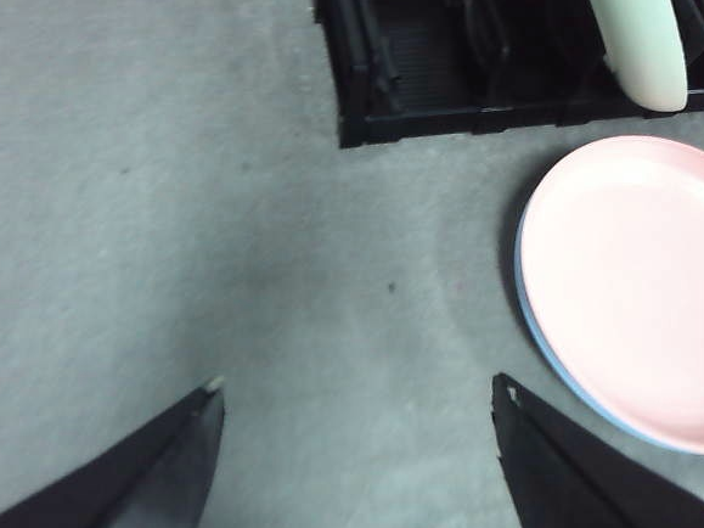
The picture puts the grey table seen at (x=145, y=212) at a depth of 0.337 m.
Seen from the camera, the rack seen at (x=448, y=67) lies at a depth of 0.394 m.
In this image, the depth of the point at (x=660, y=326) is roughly 0.343 m.
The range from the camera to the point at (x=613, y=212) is 0.370 m.
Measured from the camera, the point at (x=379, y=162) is 0.368 m away.
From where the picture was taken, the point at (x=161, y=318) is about 0.316 m away.
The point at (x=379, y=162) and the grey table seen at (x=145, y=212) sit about 0.151 m from each other.
